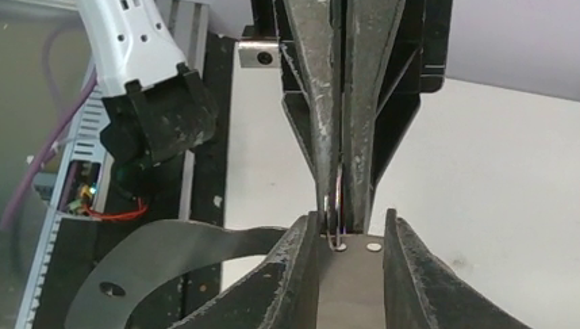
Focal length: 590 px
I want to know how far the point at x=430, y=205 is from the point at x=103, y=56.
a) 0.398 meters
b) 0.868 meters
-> a
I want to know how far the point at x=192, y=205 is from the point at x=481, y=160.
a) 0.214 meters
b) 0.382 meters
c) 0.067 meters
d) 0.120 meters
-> b
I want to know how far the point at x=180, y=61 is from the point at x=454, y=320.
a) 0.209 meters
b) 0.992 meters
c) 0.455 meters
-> c
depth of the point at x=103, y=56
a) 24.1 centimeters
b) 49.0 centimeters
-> b
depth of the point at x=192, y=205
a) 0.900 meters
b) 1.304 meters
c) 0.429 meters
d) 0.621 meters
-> d
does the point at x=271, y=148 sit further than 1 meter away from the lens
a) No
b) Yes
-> a
